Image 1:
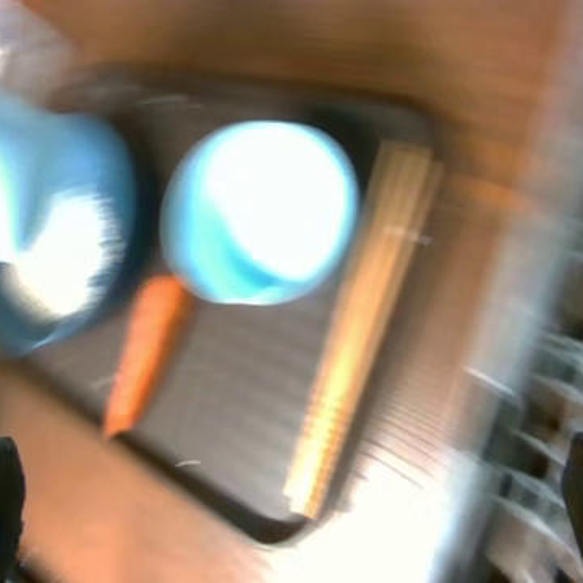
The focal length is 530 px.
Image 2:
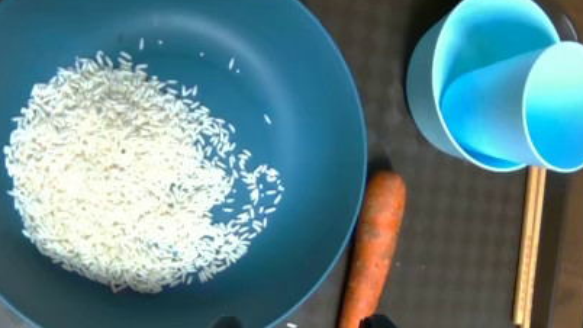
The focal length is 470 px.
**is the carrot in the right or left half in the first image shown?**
Left

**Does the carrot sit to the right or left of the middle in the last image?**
Right

